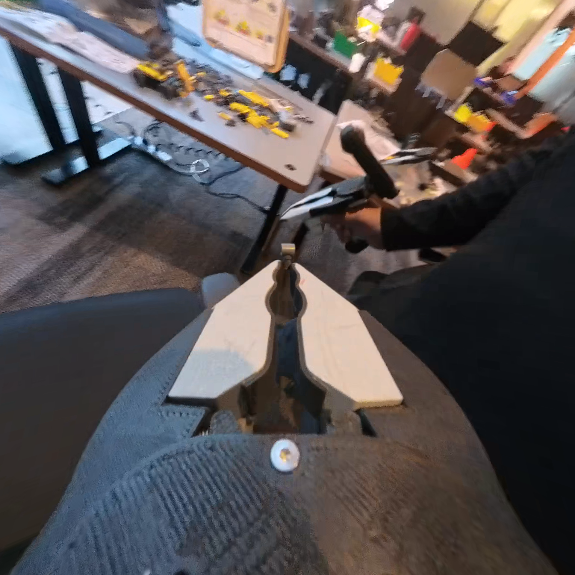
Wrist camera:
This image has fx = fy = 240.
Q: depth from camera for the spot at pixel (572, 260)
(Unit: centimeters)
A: Approx. 17.1 cm.
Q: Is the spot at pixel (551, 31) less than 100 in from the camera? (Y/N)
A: N.
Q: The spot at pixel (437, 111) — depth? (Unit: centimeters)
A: Approx. 114.1 cm.
